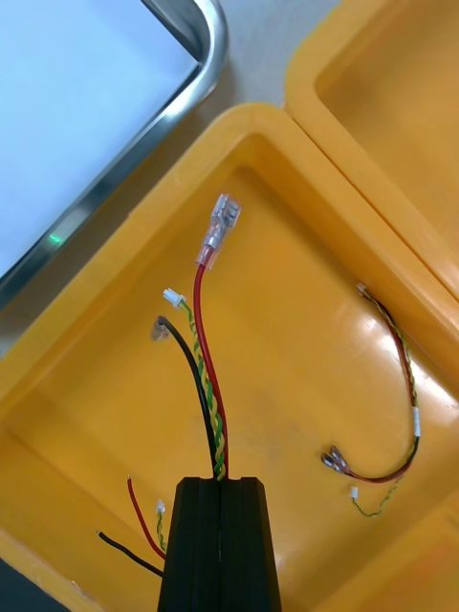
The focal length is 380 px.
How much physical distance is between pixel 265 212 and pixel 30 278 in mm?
160

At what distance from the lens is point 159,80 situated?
24.2 centimetres

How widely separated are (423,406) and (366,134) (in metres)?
0.204

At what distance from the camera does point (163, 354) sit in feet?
0.908

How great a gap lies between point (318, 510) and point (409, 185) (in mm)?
257

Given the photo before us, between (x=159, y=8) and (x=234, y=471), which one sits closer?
(x=159, y=8)

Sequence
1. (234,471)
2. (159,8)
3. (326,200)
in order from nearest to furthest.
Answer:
(326,200) → (159,8) → (234,471)

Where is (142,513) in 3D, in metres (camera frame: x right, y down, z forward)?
(-0.064, 0.167, 0.301)

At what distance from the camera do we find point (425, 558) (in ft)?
0.935

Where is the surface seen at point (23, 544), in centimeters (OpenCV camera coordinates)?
(-12.5, 15.1, 23.6)

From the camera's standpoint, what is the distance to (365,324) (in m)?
0.275

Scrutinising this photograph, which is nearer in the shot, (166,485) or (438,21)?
(438,21)

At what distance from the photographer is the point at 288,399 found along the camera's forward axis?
0.284 metres

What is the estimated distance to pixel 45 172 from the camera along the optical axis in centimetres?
25.1

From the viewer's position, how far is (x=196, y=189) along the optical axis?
195mm

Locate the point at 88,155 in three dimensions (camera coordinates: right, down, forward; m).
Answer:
(-0.088, -0.100, 0.250)

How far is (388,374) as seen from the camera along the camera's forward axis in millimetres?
282

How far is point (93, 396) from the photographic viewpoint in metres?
0.282

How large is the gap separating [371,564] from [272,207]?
0.301 m

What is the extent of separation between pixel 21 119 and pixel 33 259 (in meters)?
0.096

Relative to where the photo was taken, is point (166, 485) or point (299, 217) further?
point (166, 485)

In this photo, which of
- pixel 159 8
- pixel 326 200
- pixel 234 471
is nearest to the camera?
pixel 326 200

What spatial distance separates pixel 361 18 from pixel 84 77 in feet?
0.551
